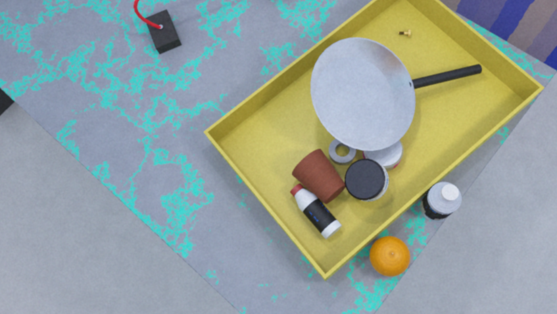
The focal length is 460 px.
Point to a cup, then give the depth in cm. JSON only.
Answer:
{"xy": [319, 176], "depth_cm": 93.2}

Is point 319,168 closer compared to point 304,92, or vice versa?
point 319,168

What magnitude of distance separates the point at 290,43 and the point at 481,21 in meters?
0.529

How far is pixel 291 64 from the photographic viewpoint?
102.5 centimetres

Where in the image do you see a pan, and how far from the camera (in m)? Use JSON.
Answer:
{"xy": [368, 93], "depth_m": 0.989}

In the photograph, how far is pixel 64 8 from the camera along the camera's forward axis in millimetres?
1238

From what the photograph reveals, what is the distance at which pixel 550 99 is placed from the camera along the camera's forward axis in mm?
1932

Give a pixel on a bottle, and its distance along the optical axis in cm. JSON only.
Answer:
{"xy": [440, 201], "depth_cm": 86.0}

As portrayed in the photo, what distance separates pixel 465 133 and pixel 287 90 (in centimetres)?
41.3

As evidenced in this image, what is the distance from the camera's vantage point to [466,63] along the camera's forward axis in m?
1.059

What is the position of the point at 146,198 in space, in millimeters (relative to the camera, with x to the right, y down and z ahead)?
(-299, 94, 1041)

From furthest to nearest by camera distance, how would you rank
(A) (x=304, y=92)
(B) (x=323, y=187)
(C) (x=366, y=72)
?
(A) (x=304, y=92) > (C) (x=366, y=72) > (B) (x=323, y=187)

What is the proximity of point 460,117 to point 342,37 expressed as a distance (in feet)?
1.068

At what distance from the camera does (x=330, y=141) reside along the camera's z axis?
103.4 cm

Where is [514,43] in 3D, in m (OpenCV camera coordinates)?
(0.621, -0.299, 1.200)

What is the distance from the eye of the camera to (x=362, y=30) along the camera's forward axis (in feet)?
3.659

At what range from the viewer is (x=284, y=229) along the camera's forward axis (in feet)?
2.985

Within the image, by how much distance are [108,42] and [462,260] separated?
1.461m

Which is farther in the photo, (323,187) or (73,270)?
(73,270)

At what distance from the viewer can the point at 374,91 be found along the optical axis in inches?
39.16
